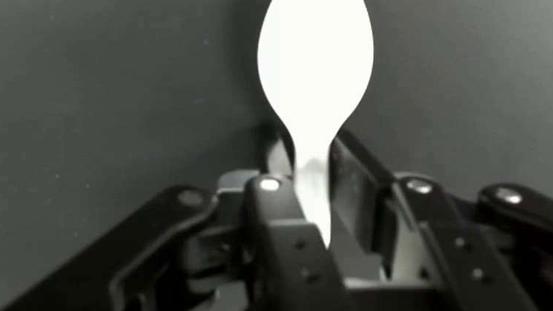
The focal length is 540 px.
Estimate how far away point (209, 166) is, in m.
0.179
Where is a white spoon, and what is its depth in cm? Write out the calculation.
Pixel: (315, 42)
Endpoints: (262, 85), (354, 108)
Size in the image = √((354 - 262)² + (108 - 85)²) = 95 px
True size ≈ 2.8 cm
Depth = focal length · true size / size in the image = 540 · 2.8 / 95 = 15.9 cm
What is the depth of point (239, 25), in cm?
16.3
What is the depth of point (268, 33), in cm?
15.4
